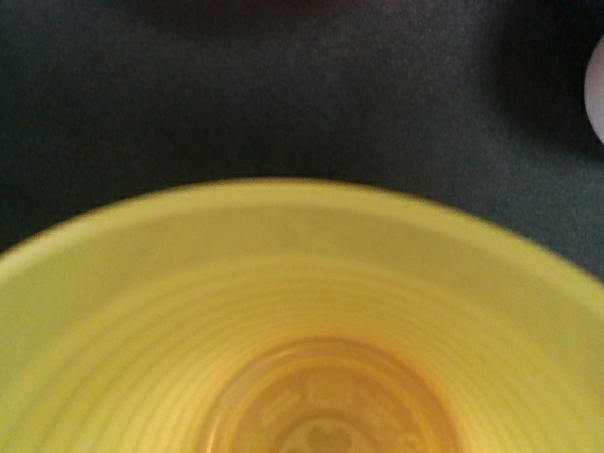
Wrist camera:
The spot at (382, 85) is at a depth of 7.3 inches.
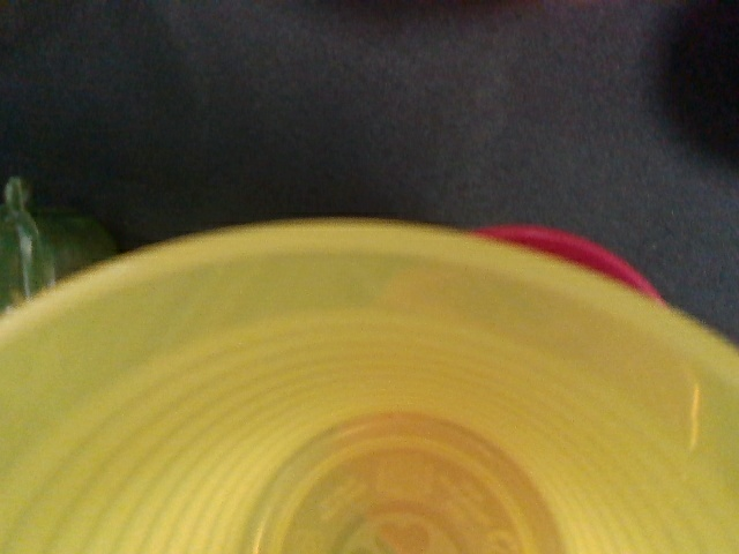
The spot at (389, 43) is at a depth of 9.0 inches.
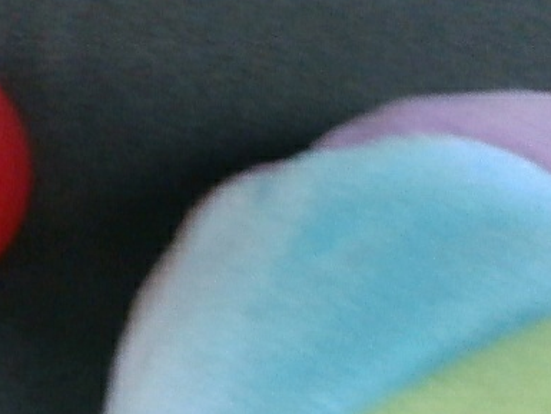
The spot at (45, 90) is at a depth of 7.8 inches.
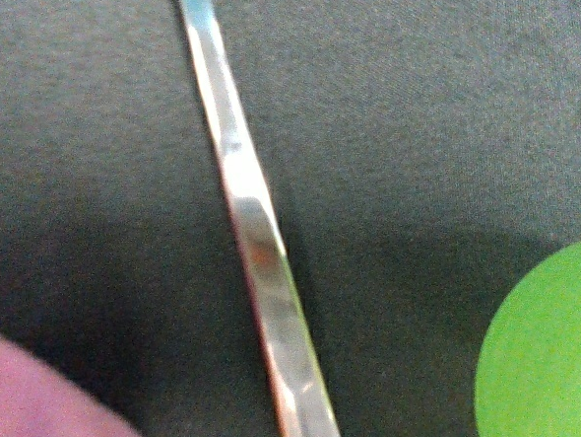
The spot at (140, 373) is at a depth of 5.4 inches.
